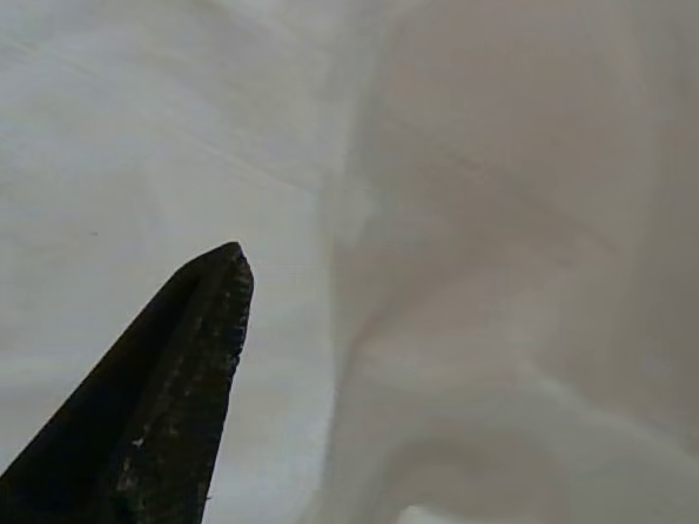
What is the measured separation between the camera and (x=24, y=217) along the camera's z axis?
183 millimetres

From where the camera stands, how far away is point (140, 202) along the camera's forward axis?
0.564 feet

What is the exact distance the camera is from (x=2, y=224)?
0.605ft

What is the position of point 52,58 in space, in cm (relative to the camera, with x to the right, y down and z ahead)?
(-6.1, -4.2, 17.5)

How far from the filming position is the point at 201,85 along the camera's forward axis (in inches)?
6.43

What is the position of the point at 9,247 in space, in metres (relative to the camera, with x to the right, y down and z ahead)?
(-0.074, -0.003, 0.185)

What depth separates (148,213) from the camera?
171 mm

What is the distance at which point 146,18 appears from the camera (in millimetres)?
166

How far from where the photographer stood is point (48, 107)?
177mm

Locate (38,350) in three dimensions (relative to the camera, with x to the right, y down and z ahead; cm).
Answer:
(-7.0, 2.1, 18.7)

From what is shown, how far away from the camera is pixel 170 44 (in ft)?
0.541

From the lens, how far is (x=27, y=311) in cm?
18.6
